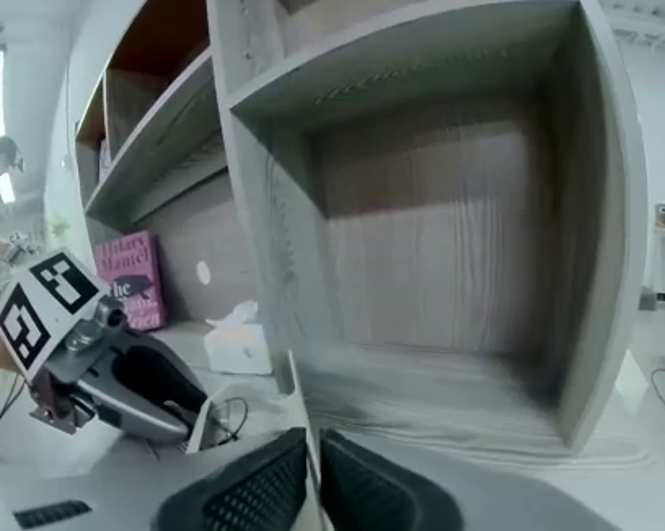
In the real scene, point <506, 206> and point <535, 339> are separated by 13.7 cm, point to point.
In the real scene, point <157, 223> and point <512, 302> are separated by 67.5 cm, point to point.
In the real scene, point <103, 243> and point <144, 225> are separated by 11.4 cm, point to point.
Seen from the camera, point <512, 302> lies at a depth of 22.0 cm.
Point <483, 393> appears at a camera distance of 18.5 cm.
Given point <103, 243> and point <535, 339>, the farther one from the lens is point <103, 243>.
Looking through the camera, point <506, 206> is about 21.1 cm away.
